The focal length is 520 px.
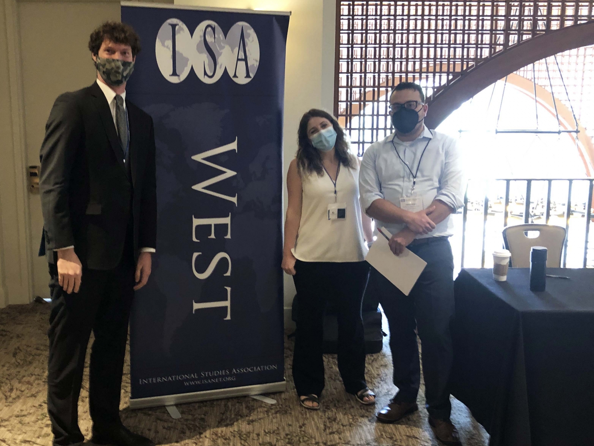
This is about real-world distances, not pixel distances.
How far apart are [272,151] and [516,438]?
1509 mm

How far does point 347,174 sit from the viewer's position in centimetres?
238

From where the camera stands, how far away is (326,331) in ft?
10.2

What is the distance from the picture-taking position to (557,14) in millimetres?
3626

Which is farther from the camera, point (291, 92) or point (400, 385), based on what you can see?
point (291, 92)

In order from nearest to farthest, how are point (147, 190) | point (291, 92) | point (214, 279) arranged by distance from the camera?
point (147, 190)
point (214, 279)
point (291, 92)

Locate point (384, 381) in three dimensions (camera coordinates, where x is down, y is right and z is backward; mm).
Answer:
(836, 460, -2801)

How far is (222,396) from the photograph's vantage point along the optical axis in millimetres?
2521

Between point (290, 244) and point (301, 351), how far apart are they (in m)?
0.50

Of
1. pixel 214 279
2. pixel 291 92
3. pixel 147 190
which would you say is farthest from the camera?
pixel 291 92

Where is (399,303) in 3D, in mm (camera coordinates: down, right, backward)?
(350, 442, -2288)

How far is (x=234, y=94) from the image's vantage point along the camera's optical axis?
235 cm

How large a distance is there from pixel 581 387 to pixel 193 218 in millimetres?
1641

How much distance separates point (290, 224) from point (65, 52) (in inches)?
93.7

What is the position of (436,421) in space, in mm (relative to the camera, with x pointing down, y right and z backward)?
(834, 584, -2235)

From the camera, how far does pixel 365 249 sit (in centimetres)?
240

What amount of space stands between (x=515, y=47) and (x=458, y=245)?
2.60m

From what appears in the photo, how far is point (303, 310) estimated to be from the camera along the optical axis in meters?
2.40

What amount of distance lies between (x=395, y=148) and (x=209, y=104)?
2.76 ft

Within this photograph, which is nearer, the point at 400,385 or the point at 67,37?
the point at 400,385

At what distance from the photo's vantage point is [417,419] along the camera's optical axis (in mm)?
2392

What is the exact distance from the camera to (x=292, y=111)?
3.30 metres
